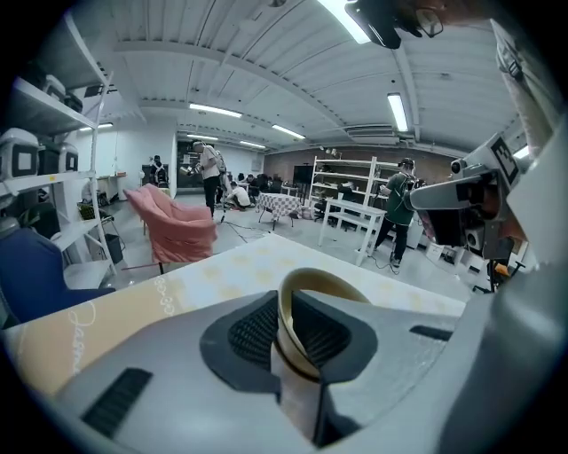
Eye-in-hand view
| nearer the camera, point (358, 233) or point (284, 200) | Point (284, 200). |
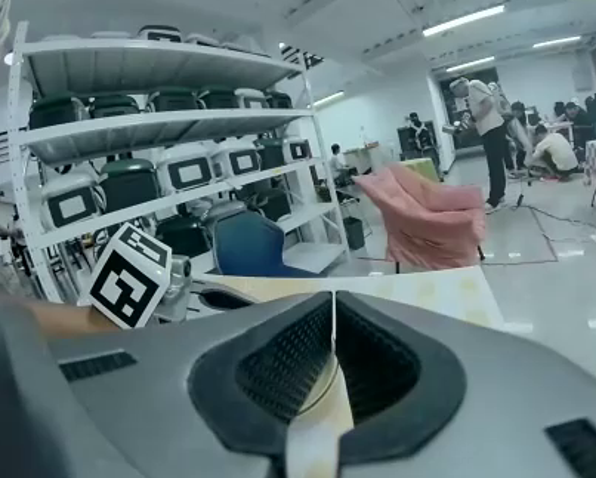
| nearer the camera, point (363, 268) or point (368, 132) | Point (363, 268). |
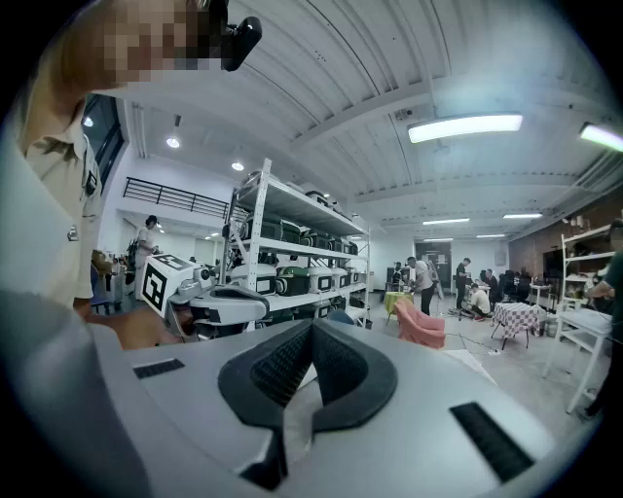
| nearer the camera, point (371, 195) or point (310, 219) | Point (310, 219). |
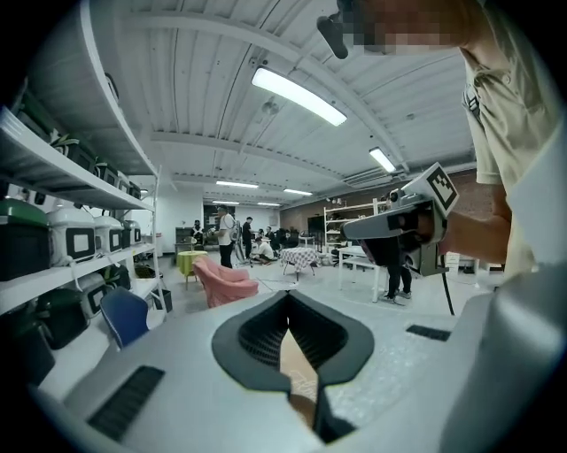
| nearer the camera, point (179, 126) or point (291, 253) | Point (179, 126). |
